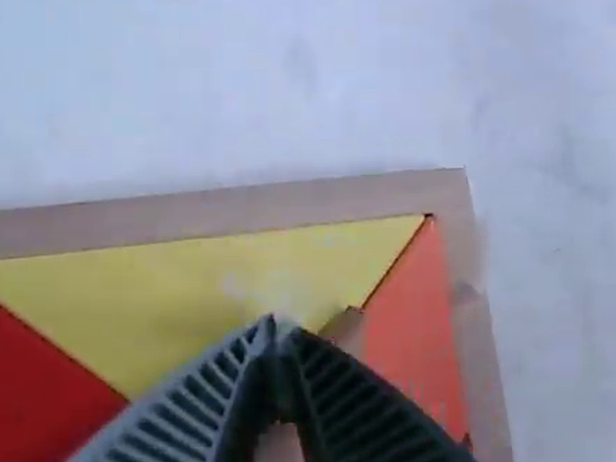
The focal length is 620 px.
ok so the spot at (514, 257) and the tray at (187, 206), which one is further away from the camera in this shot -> the spot at (514, 257)
